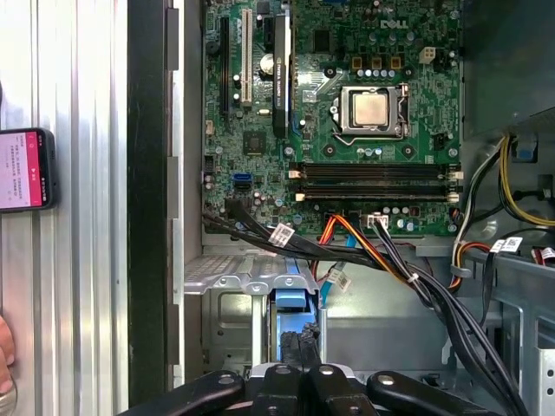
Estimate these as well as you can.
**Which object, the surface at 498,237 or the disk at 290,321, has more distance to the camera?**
It's the surface at 498,237.

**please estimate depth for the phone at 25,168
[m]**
0.328 m from the camera.

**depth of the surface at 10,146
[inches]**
The surface at 10,146 sits about 13.0 in away.

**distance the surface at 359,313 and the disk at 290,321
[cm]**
Just about 18.0 cm.

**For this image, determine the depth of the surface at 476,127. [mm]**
Roughly 313 mm from the viewpoint.

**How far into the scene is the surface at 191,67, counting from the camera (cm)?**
I'd estimate 29.2 cm.

